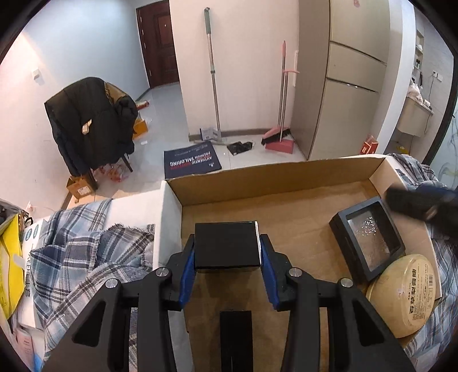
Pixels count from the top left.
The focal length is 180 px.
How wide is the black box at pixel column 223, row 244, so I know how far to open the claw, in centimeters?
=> 4.0 centimeters
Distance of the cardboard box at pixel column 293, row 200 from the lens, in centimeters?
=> 16.1 centimeters
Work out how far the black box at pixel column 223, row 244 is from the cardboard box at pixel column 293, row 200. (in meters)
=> 0.091 meters
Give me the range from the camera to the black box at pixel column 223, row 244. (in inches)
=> 4.1 inches
